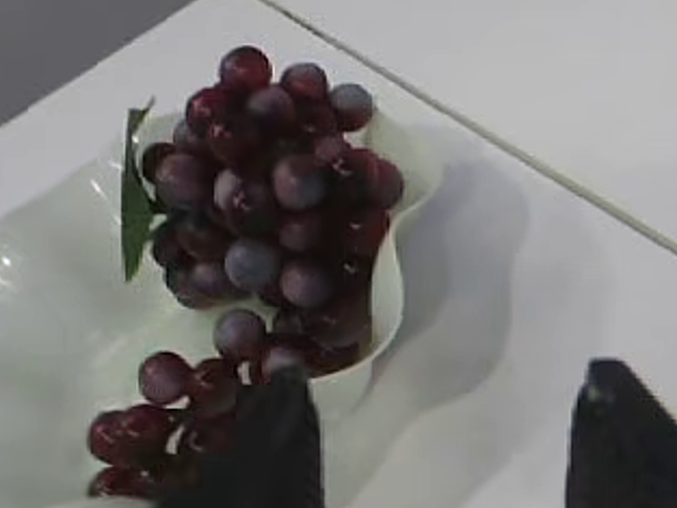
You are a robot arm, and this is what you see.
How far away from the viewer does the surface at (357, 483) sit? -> 36.7 centimeters
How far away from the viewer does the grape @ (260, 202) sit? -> 36.0 centimeters
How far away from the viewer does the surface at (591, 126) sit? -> 44.8 centimeters
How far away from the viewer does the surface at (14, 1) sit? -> 105.9 centimeters
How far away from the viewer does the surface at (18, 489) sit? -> 40.0 centimeters
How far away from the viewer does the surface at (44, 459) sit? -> 42.7 centimeters
